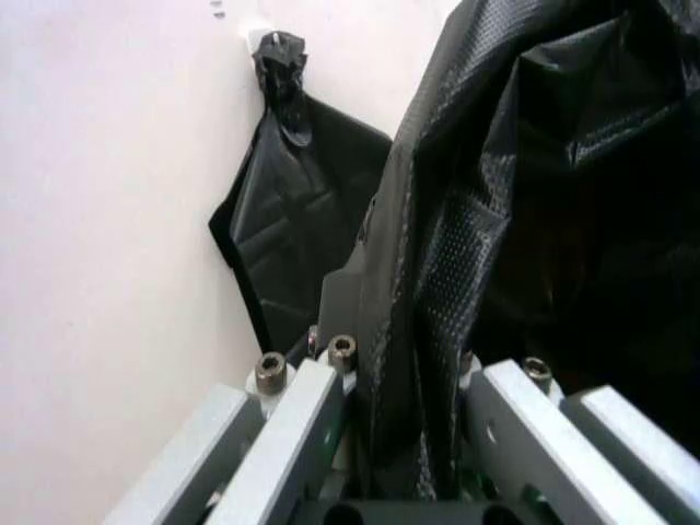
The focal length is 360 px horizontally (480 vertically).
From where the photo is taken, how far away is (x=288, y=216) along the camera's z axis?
1.578 feet

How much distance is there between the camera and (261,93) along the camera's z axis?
50.9 cm

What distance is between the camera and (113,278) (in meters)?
0.388

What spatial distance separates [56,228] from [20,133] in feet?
0.251

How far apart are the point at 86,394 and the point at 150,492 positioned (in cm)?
39.1

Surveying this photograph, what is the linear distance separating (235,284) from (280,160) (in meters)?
0.141

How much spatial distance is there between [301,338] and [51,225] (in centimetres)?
28.7

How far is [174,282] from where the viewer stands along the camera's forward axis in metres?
0.423

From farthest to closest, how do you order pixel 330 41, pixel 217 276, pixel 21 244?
pixel 330 41 > pixel 217 276 > pixel 21 244

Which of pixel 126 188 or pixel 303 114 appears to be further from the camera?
pixel 303 114

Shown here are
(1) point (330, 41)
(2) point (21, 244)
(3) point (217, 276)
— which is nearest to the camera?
(2) point (21, 244)

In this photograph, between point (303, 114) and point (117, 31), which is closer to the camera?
point (117, 31)

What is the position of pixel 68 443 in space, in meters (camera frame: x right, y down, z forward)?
(-0.281, 0.135, 0.354)

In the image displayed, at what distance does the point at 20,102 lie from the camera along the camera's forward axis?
1.175 feet

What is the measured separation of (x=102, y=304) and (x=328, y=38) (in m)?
0.443

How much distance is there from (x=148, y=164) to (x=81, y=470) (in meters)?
0.256

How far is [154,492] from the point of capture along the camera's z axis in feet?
0.204

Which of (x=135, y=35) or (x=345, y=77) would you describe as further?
(x=345, y=77)

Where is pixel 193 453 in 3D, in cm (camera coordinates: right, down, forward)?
(-3.0, 2.7, 6.8)

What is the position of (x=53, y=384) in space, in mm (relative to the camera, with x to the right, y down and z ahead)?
(-294, 90, 352)

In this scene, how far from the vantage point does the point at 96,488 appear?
0.364 metres

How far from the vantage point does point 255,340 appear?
47.2 cm

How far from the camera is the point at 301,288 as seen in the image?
1.576ft
